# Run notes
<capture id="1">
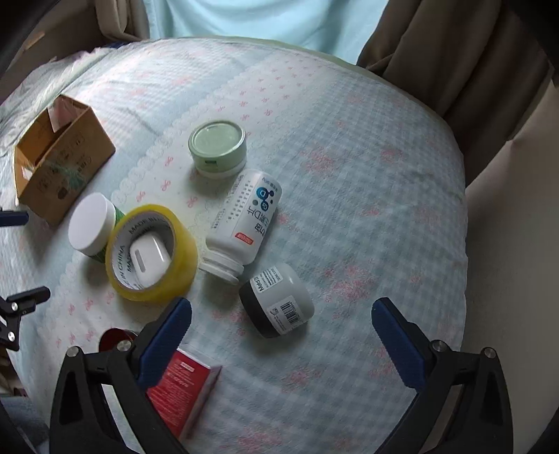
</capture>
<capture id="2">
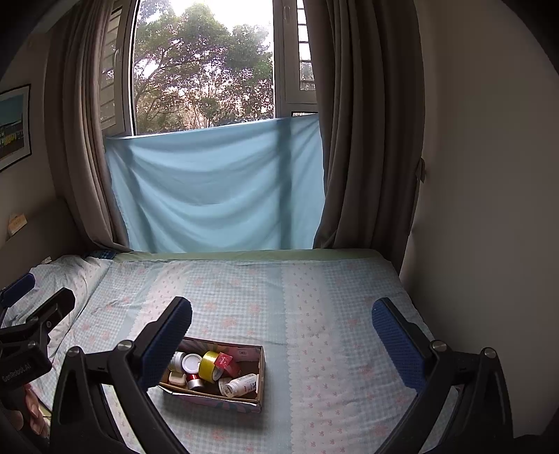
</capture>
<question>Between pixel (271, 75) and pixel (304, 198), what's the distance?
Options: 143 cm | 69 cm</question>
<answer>69 cm</answer>
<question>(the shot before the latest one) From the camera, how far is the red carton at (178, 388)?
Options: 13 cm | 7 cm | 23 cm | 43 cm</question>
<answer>13 cm</answer>
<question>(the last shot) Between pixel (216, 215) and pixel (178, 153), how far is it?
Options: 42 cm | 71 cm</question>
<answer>42 cm</answer>
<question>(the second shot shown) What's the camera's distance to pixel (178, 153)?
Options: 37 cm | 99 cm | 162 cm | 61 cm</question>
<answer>99 cm</answer>
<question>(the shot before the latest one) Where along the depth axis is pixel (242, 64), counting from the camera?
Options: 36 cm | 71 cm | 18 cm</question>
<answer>36 cm</answer>
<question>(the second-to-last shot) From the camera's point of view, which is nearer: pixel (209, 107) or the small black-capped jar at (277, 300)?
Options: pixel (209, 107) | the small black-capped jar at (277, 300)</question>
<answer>the small black-capped jar at (277, 300)</answer>
